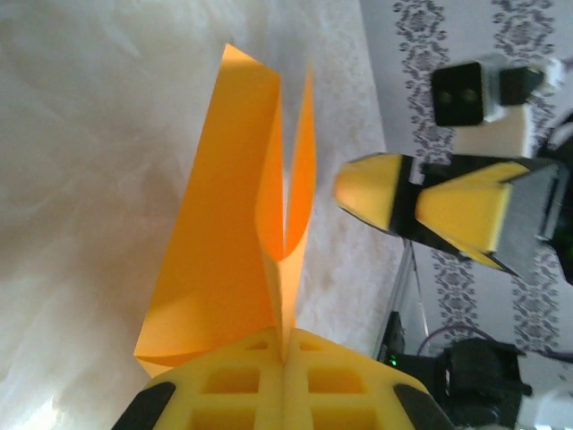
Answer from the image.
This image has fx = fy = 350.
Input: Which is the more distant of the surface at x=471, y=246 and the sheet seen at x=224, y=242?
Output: The surface at x=471, y=246, by depth.
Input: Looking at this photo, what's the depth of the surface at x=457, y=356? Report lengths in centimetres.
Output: I'd say 41 centimetres.
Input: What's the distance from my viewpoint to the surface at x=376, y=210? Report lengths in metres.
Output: Approximately 0.26 metres.
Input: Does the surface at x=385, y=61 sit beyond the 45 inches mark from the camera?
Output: no
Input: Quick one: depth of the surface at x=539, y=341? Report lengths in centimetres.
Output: Estimated at 68 centimetres.
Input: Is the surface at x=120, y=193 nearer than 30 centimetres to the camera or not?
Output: yes
